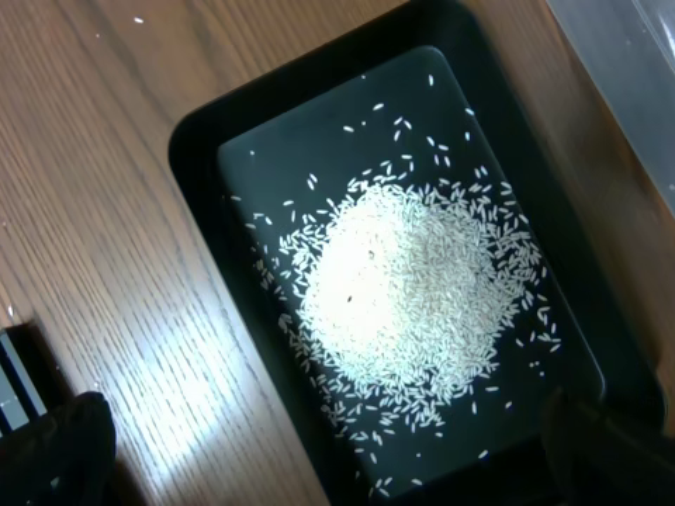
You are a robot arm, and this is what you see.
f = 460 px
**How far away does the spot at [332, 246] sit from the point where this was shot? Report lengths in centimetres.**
Around 28.5 cm

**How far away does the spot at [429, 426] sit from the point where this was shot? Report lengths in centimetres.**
Around 28.4 cm

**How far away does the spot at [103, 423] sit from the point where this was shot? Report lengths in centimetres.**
Around 9.4 cm

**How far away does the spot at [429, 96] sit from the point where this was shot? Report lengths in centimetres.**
Around 28.4 cm

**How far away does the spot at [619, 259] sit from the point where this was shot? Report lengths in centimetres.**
Around 28.4 cm

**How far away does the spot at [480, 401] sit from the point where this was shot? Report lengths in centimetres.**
Around 28.4 cm

